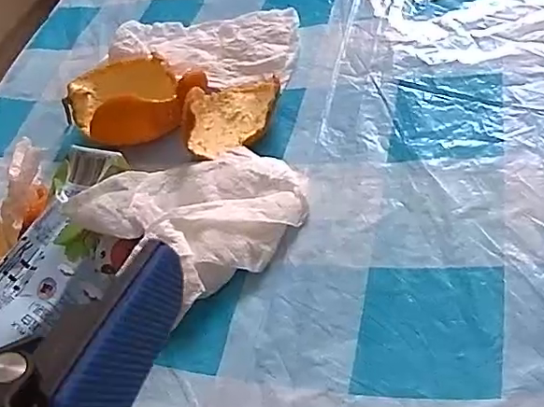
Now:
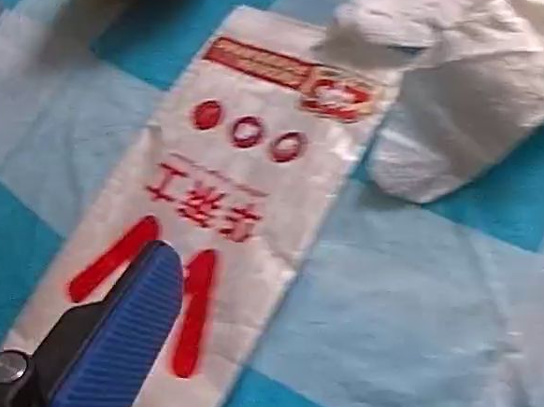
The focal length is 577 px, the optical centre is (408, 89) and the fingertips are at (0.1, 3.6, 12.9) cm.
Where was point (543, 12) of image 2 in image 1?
[193, 225]
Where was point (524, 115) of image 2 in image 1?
[187, 297]
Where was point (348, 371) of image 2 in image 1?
out of view
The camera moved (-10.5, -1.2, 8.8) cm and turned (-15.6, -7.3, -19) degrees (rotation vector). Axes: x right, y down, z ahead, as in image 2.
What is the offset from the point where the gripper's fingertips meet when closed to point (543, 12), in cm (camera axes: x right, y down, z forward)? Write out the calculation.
In image 1: (193, 225)
Lens distortion: too large to triangulate
Depth by eye ≈ 15.9 cm
Right of the camera = (x - centre x) * depth / focal length = (543 - 408) * 15.9 / 577 = 3.7 cm
Down from the camera = (y - centre y) * depth / focal length = (12 - 89) * 15.9 / 577 = -2.1 cm
Offset = (right, down, depth) - fingertips = (3.7, -2.1, 15.9) - (0.1, 3.6, 12.9) = (3.6, -5.7, 3.0) cm
Would the fingertips close on that exact spot? no
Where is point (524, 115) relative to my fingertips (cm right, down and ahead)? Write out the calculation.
In image 1: (187, 297)
Lens distortion: too large to triangulate
Depth by eye ≈ 14.6 cm
Right of the camera = (x - centre x) * depth / focal length = (524 - 408) * 14.6 / 577 = 2.9 cm
Down from the camera = (y - centre y) * depth / focal length = (115 - 89) * 14.6 / 577 = 0.7 cm
Offset = (right, down, depth) - fingertips = (2.9, 0.7, 14.6) - (0.1, 3.6, 12.9) = (2.8, -2.9, 1.7) cm
Would the fingertips close on that exact spot? no
